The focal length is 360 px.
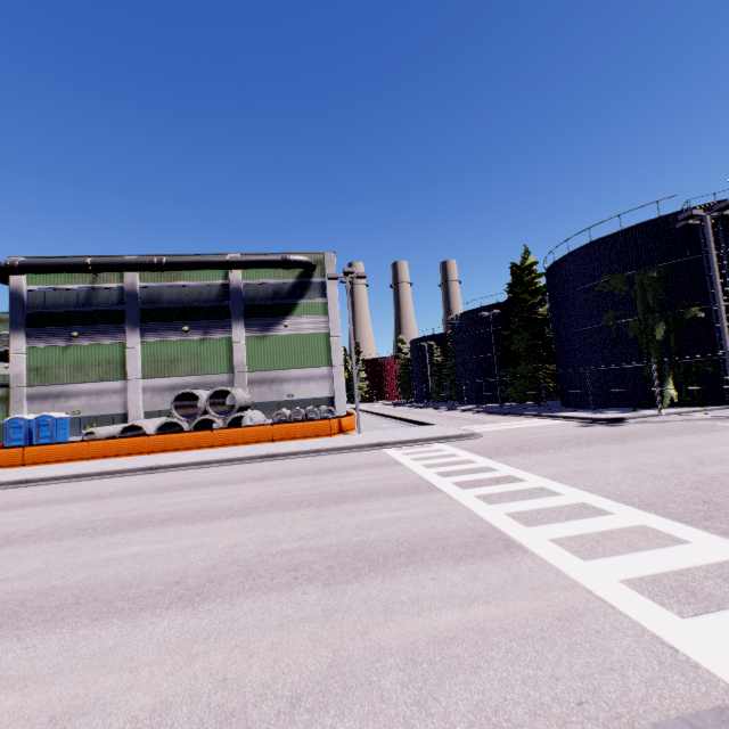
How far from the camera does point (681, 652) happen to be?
3.44 metres

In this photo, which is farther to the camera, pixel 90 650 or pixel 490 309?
pixel 490 309

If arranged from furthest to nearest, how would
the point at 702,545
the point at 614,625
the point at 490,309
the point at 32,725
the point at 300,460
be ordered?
the point at 490,309 → the point at 300,460 → the point at 702,545 → the point at 614,625 → the point at 32,725

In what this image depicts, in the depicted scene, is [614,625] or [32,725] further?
[614,625]

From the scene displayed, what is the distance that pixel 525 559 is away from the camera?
5.45m

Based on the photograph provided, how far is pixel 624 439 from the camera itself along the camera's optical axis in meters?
14.7

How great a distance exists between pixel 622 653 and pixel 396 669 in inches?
85.1

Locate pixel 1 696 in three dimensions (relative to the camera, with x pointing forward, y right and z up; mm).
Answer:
(3570, -3554, -3252)

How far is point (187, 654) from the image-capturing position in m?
3.96

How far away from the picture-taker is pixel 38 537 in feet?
27.4

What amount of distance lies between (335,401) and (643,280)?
76.9 ft

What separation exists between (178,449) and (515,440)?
1761 cm

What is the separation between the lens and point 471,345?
47312mm

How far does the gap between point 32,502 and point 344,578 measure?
12422 mm

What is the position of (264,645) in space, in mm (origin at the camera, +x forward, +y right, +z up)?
(4008, -1096, -3087)

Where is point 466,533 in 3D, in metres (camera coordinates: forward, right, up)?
(6.59, 1.84, -3.06)

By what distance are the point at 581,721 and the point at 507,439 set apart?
15208mm

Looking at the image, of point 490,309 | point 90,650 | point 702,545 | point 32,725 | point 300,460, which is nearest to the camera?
point 32,725

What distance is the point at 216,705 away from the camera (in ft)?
10.7

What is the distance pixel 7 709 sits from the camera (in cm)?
341

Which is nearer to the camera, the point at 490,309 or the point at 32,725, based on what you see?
the point at 32,725

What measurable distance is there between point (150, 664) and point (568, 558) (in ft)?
18.0

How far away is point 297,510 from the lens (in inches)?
344
